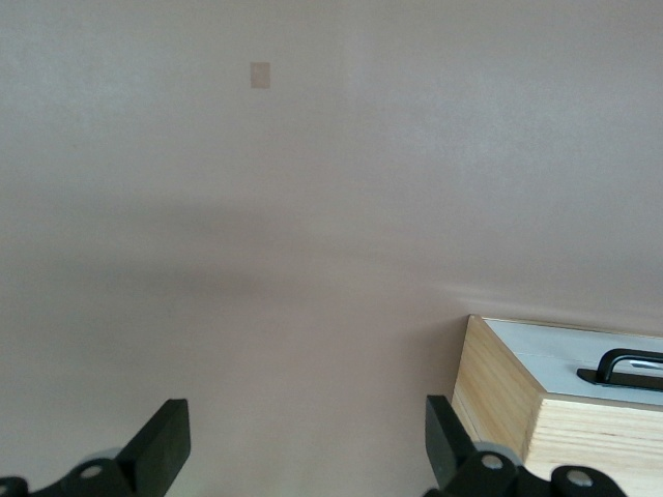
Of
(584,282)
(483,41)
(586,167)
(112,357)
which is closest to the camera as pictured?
(483,41)

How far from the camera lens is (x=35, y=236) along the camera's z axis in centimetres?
53.7

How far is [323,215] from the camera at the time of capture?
525 mm

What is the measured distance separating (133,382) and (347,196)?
415 mm

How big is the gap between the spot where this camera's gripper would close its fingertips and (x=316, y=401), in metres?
0.454

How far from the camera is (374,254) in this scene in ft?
1.757

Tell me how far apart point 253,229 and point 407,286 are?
22.1cm

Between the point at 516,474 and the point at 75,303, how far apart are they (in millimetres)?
616

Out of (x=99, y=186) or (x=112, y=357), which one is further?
(x=112, y=357)

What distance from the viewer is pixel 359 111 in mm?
494

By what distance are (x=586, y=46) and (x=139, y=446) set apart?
0.591 meters

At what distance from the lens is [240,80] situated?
488 mm

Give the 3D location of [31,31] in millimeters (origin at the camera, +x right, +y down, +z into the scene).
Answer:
(-363, -265, 478)

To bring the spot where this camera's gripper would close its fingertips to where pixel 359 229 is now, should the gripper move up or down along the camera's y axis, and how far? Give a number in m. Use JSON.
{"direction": "up", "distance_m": 0.093}

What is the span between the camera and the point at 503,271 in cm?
53.9

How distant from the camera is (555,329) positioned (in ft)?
1.745

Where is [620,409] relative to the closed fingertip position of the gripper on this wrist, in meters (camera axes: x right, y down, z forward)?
(0.263, 0.076, 0.188)

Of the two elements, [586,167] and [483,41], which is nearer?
[483,41]

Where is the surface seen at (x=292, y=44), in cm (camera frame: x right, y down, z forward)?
(-5.1, -25.1, 47.9)

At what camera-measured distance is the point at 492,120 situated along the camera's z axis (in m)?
0.495

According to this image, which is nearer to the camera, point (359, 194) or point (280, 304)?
point (359, 194)

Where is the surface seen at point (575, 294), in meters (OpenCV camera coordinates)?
(0.330, 0.057, 0.546)

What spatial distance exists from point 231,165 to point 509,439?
442mm

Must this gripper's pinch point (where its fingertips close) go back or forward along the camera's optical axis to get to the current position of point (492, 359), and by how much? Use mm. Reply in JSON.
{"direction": "forward", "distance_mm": 298}

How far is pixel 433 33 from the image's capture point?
0.474 m

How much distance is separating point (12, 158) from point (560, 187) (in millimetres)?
706

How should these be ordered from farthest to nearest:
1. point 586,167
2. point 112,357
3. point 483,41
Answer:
point 112,357
point 586,167
point 483,41
